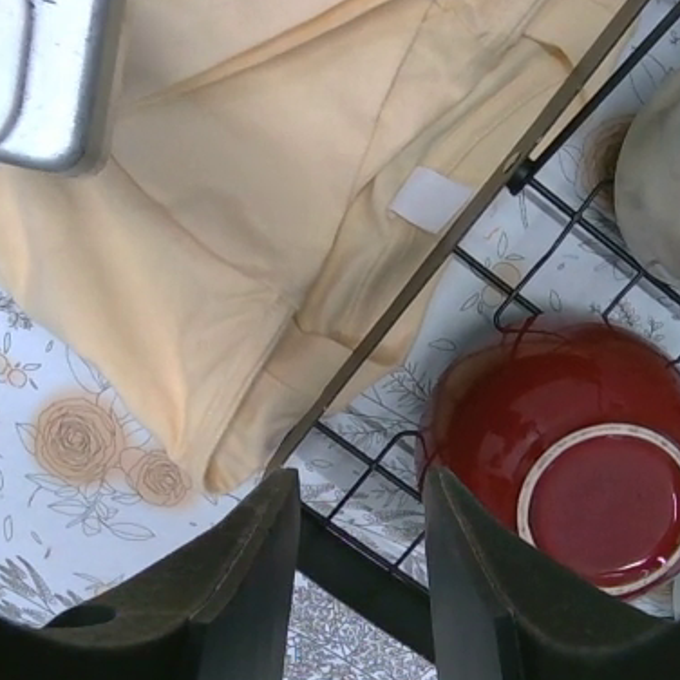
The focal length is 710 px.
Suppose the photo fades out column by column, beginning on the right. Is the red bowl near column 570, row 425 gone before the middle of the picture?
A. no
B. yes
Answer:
B
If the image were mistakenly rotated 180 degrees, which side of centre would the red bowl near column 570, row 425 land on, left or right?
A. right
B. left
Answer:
B
